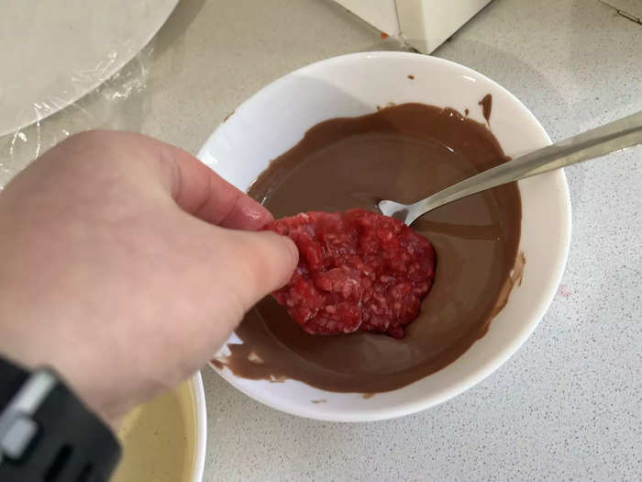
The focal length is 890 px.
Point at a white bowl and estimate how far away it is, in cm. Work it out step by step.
Location: (358, 99)
Edge pixels: (330, 61), (487, 375)
Size in pixels = sqrt((487 - 330)^2 + (375 - 61)^2) = 351 px
Actual size ≈ 13.3 cm
Distance = focal length * actual size / size in pixels = 890 * 13.3 / 351 = 33.7 cm
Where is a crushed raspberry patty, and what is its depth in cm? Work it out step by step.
Location: (354, 272)
Edge pixels: (266, 228), (431, 283)
Size in pixels = sqrt((431 - 266)^2 + (283 - 228)^2) = 174 px
Actual size ≈ 6.6 cm
Distance = focal length * actual size / size in pixels = 890 * 6.6 / 174 = 33.8 cm
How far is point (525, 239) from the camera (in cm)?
32.5
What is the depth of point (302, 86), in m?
0.352
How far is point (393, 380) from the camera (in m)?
0.323
